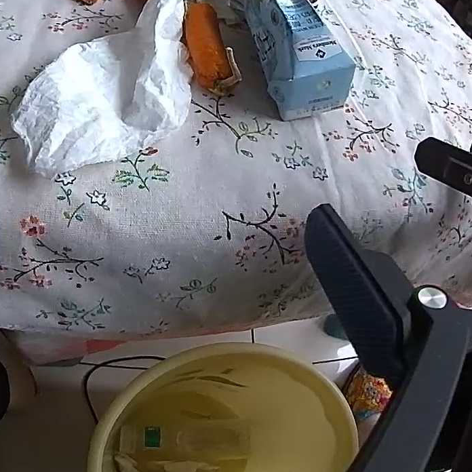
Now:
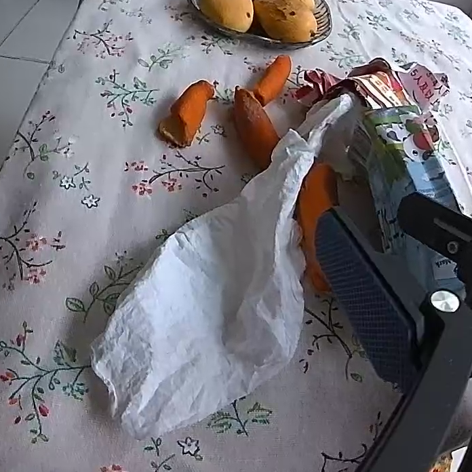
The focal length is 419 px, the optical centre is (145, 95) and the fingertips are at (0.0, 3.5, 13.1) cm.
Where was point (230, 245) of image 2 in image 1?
[123, 52]
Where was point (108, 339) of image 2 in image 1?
[24, 103]
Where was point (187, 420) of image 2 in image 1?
[90, 159]
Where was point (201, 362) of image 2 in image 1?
[101, 121]
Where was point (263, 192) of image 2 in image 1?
[147, 12]
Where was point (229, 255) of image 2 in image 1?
[123, 58]
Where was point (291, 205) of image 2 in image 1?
[169, 13]
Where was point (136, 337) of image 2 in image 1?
[46, 98]
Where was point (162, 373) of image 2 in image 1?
[67, 124]
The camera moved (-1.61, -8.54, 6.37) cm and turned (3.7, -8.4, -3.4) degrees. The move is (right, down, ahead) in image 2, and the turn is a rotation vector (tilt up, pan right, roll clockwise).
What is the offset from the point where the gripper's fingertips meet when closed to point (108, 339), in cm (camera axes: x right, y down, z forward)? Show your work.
Same point in image 1: (24, 103)
Lens distortion: too large to triangulate
Depth ≈ 15.1 cm
Right of the camera ≈ -1.5 cm
Down from the camera ≈ 10.1 cm
From the fingertips = (right, down, depth) - fingertips = (-1.5, 10.1, 15.1) - (0.0, 3.5, 13.1) = (-1.5, 6.6, 2.0) cm
Would closing now pinch that exact spot? no
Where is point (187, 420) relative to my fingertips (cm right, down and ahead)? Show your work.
Same point in image 1: (90, 159)
Lens distortion: too large to triangulate
Depth ≈ 12.8 cm
Right of the camera ≈ 1.7 cm
Down from the camera ≈ 12.8 cm
From the fingertips = (right, down, depth) - fingertips = (1.7, 12.8, 12.8) - (0.0, 3.5, 13.1) = (1.7, 9.3, -0.3) cm
Would closing now pinch that exact spot? no
